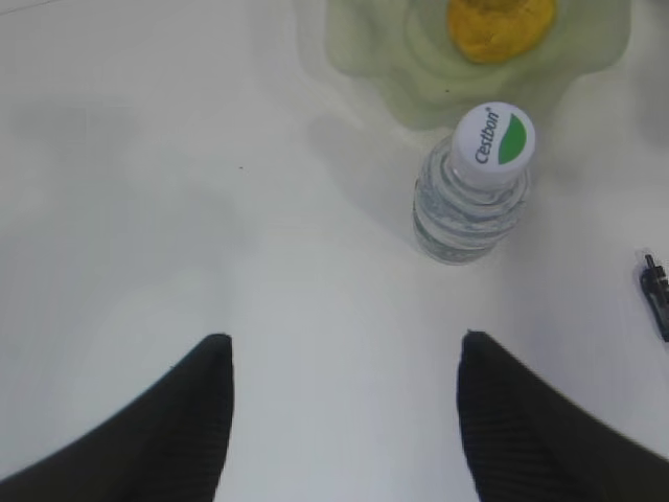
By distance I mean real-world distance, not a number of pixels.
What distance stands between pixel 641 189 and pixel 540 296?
10.3cm

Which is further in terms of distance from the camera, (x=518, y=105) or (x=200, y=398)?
(x=518, y=105)

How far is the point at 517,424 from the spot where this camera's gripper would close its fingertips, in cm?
4.4

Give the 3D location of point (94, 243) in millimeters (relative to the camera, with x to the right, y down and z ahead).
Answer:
(-194, 7, 418)

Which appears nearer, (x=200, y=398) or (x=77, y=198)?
(x=200, y=398)

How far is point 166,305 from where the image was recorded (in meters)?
0.399

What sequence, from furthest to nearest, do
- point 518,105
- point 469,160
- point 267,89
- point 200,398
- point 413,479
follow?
point 267,89 > point 518,105 > point 413,479 > point 469,160 > point 200,398

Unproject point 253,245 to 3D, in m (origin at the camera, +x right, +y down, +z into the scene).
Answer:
(-0.063, 0.009, 0.398)

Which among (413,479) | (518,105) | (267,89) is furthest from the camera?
(267,89)

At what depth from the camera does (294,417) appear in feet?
1.214

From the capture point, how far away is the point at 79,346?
40.4 cm

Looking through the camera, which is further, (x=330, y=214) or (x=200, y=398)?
(x=330, y=214)

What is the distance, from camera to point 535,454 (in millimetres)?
79

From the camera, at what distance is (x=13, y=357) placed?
1.346ft

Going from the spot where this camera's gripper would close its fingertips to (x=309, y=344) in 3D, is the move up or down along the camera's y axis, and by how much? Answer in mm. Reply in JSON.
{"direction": "down", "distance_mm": 49}

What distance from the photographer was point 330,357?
14.72 inches

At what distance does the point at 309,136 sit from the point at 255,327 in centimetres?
15.5

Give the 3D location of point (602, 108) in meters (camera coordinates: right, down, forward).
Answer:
(0.195, -0.092, 0.379)

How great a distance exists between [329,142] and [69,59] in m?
0.247

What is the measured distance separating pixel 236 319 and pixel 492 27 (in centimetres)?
27.6

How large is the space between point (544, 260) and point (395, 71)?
182 mm

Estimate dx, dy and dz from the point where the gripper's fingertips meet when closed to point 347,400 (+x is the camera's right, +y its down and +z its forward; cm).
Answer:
(0.7, 8.6, 24.6)

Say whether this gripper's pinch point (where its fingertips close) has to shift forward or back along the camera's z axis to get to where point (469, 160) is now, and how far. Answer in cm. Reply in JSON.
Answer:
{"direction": "forward", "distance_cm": 8.8}

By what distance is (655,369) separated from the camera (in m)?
0.341

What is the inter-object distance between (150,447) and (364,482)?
31.8 cm

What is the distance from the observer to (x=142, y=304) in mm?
402

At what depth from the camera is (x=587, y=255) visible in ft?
1.185
